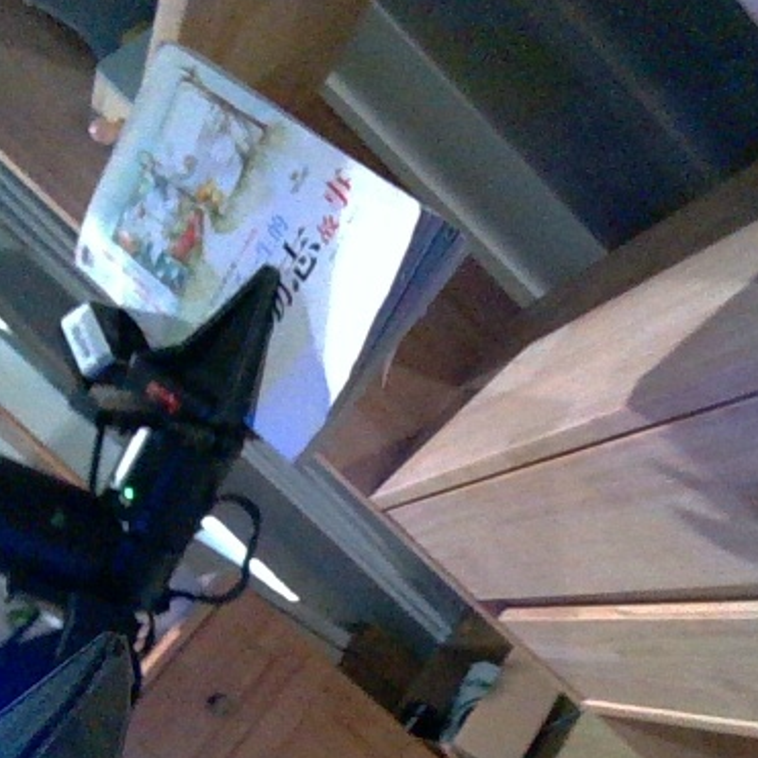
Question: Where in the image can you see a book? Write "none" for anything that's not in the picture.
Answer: [248, 248]

